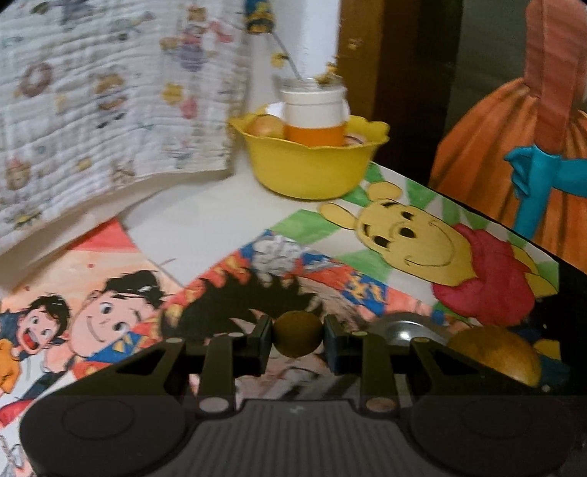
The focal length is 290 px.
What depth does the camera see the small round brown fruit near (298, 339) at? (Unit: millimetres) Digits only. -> 144
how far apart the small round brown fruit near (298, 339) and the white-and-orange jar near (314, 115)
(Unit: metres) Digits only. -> 0.279
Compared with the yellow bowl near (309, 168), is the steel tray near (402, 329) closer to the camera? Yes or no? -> Yes
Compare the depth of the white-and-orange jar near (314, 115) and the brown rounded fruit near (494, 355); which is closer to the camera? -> brown rounded fruit
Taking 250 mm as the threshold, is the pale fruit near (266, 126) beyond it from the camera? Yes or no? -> Yes
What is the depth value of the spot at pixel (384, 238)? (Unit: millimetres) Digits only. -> 341
